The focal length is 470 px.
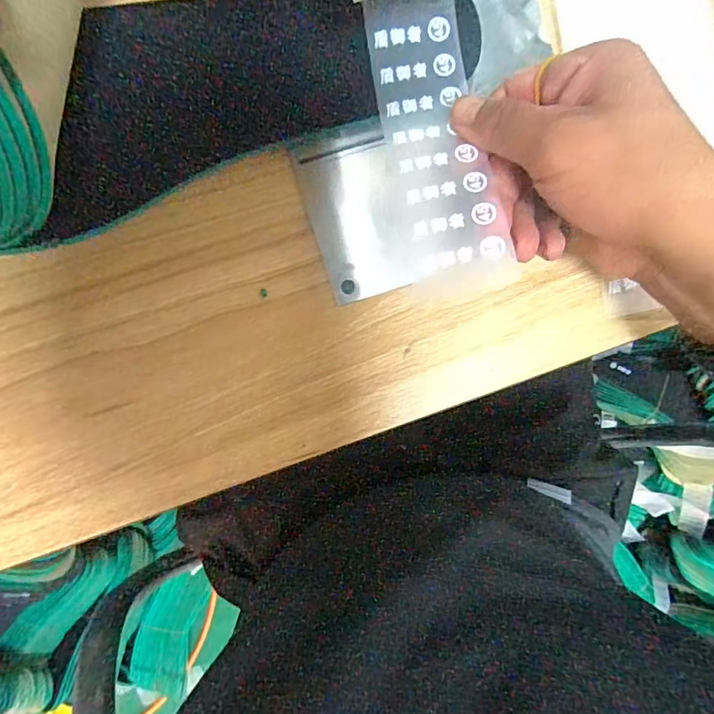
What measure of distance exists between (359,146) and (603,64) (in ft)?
0.348

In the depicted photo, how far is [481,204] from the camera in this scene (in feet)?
0.674

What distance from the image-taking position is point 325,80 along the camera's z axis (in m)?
0.228

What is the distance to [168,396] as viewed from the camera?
235 millimetres

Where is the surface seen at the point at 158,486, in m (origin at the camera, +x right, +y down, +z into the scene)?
(-0.098, 0.064, 0.234)

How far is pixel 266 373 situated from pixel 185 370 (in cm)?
4.0

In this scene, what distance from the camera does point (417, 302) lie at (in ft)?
0.794

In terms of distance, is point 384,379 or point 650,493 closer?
point 384,379

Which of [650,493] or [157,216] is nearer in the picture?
[157,216]

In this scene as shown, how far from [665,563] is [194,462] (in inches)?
42.02

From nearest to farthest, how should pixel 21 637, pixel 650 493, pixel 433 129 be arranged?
pixel 433 129, pixel 21 637, pixel 650 493

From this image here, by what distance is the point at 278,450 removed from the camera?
0.241 metres

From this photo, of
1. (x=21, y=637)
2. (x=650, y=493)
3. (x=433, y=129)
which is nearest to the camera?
(x=433, y=129)

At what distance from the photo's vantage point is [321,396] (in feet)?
0.788

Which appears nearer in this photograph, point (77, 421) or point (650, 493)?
point (77, 421)

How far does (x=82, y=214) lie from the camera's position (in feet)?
0.737

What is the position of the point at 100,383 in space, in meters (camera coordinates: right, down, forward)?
(-0.125, 0.013, 0.232)

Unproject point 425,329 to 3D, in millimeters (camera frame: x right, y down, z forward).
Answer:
(36, -14, 242)

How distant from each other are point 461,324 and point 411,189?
7.3 centimetres

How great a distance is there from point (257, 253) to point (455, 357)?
114 mm

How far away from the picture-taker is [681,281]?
183 mm

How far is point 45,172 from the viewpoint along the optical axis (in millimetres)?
182

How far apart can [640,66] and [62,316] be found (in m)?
0.267
